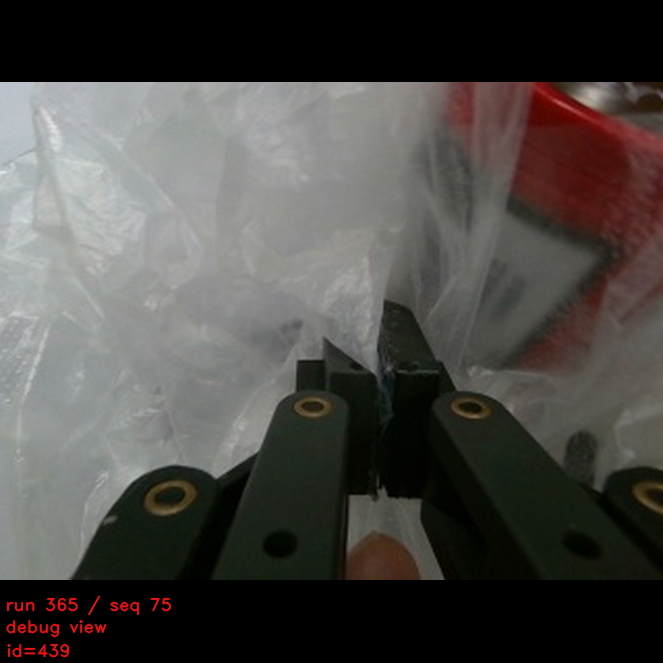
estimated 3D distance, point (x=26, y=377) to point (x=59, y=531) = 4 cm
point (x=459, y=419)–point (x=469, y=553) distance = 2 cm
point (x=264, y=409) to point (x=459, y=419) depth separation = 3 cm
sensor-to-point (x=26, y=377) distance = 10 cm
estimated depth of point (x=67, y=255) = 13 cm
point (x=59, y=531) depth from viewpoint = 9 cm
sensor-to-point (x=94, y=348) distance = 11 cm
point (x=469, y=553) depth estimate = 7 cm
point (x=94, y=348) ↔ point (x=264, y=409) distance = 5 cm
